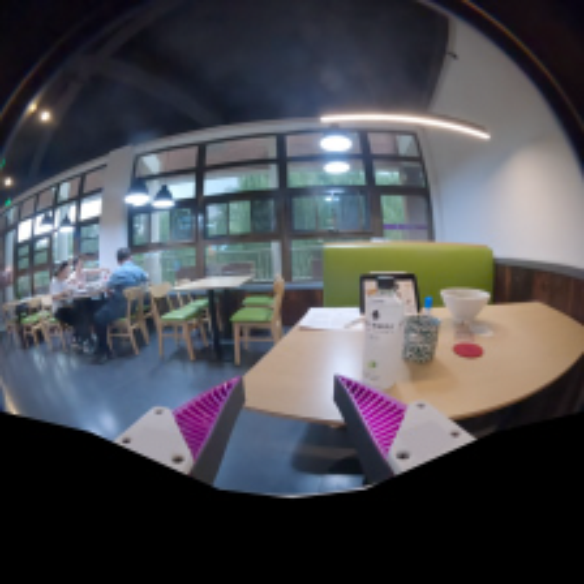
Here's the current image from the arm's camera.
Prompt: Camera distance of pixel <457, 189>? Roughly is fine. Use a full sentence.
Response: Pixel <457, 189> appears at a camera distance of 83 inches.

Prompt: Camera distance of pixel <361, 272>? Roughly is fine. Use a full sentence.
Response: Pixel <361, 272> appears at a camera distance of 56 inches.

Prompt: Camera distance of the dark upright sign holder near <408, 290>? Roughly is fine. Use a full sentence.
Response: The dark upright sign holder near <408, 290> appears at a camera distance of 34 inches.

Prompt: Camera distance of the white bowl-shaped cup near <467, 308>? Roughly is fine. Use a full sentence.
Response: The white bowl-shaped cup near <467, 308> appears at a camera distance of 23 inches.

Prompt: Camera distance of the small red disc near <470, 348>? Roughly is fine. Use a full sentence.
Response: The small red disc near <470, 348> appears at a camera distance of 17 inches.

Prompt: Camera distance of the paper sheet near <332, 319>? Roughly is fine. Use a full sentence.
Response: The paper sheet near <332, 319> appears at a camera distance of 33 inches.

